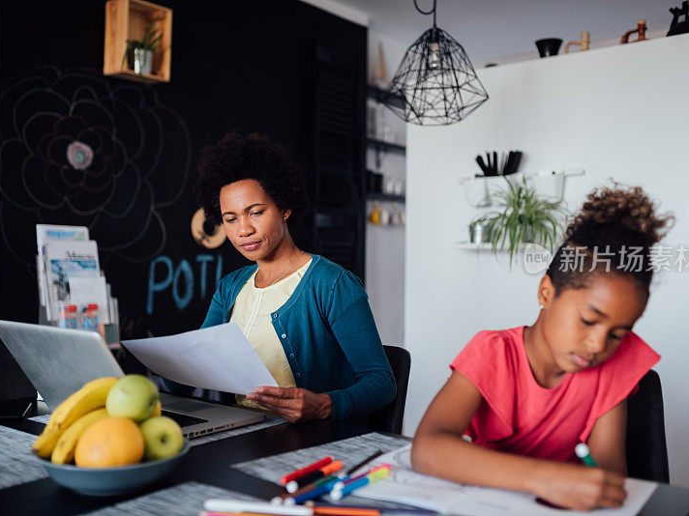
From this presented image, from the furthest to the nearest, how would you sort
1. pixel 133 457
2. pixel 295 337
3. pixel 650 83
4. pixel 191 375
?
pixel 650 83 → pixel 295 337 → pixel 191 375 → pixel 133 457

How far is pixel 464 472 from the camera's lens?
968 mm

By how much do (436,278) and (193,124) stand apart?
1.53m

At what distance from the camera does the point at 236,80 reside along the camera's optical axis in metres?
3.90

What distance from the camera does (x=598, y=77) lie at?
10.1 ft

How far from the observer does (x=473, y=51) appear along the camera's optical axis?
228 inches

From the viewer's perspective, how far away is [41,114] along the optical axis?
114 inches

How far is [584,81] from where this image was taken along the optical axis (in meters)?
3.13

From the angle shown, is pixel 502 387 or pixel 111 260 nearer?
pixel 502 387

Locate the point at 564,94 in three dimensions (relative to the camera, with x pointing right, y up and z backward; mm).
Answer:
(1038, 773, -3193)

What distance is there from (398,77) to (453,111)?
1.29 ft

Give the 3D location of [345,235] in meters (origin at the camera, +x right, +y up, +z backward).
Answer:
(0.01, 0.16, -4.68)

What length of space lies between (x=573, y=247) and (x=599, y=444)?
1.14ft

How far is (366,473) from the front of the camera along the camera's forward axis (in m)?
1.01

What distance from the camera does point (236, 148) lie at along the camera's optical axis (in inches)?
75.8

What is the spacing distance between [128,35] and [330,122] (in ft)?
5.47

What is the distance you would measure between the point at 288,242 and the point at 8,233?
1.52 m

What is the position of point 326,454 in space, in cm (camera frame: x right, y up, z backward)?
(-3, -33, -115)

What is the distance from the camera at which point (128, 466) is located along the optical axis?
924mm

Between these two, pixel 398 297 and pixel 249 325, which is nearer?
pixel 249 325

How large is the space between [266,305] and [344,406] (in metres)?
0.42

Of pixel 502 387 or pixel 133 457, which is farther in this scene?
pixel 502 387

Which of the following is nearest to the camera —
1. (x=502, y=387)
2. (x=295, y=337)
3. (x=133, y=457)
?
(x=133, y=457)
